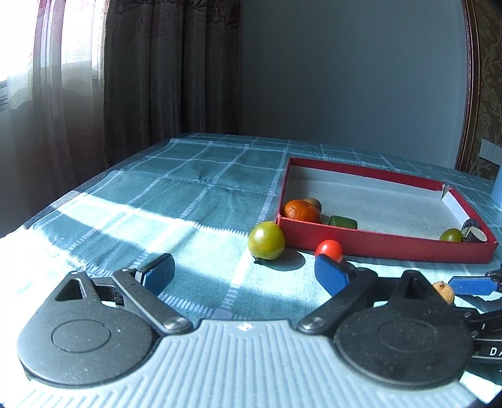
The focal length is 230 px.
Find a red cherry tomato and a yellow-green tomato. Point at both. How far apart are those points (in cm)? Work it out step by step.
Red cherry tomato: at (330, 247), depth ≈ 19.7 cm
Yellow-green tomato: at (265, 241), depth ≈ 20.3 cm
Gap in the image plane ≈ 5.8 cm
Depth gap = 20.3 - 19.7 = 0.6 cm
Total distance = √(gap in the image plane² + depth gap²) = √(5.8² + 0.6²) = 5.8 cm
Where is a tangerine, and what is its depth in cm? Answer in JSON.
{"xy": [300, 210], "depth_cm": 22.9}
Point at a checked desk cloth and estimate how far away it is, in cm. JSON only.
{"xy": [192, 197], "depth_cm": 31.6}
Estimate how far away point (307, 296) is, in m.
0.174
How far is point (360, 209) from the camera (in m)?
0.296
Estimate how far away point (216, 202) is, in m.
0.310
